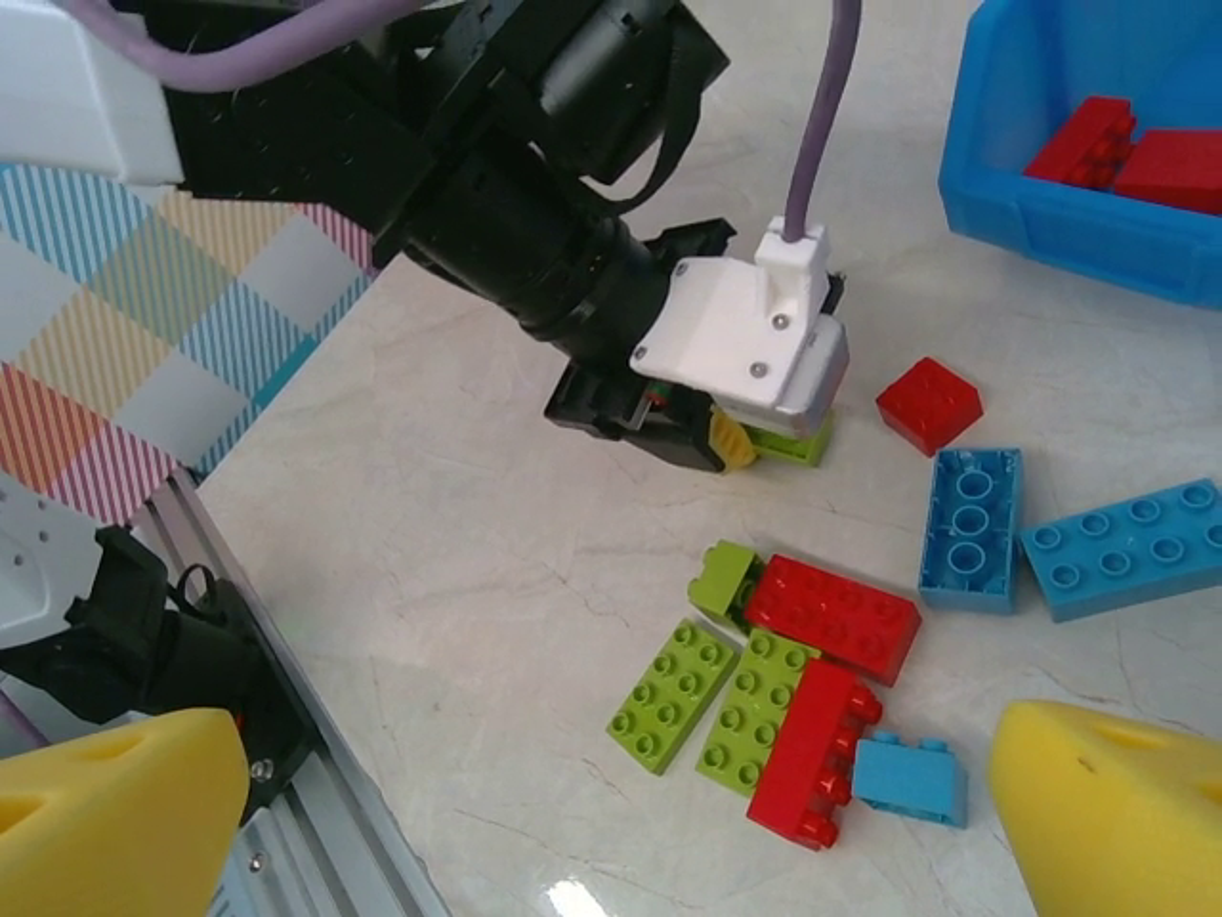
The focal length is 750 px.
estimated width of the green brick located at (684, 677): 32 mm
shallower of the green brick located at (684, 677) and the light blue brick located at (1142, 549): the light blue brick
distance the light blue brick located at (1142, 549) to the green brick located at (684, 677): 180 mm
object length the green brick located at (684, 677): 63 mm
